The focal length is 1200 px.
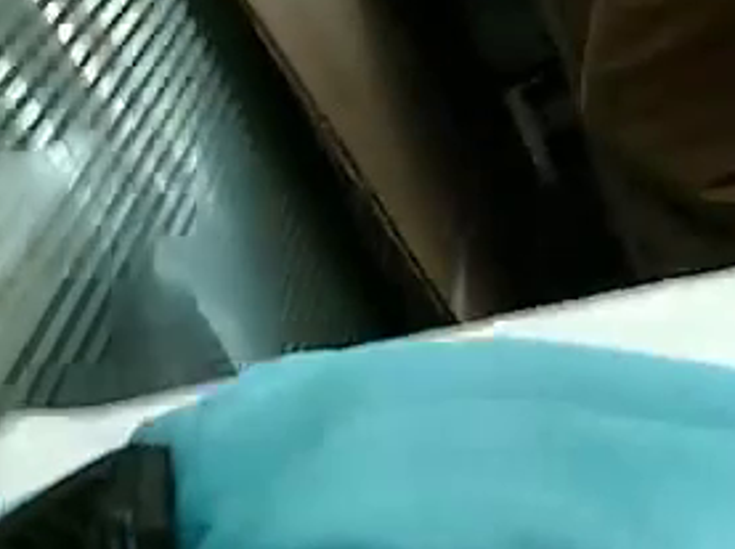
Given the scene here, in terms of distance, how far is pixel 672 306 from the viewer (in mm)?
607

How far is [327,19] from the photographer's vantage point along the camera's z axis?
1909mm

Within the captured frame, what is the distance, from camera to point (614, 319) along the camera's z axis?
614 millimetres

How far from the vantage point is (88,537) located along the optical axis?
11.1 cm

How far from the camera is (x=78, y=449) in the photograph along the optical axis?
725 millimetres

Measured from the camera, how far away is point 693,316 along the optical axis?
23.43 inches

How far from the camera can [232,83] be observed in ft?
5.39

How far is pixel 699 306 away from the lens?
60.0cm
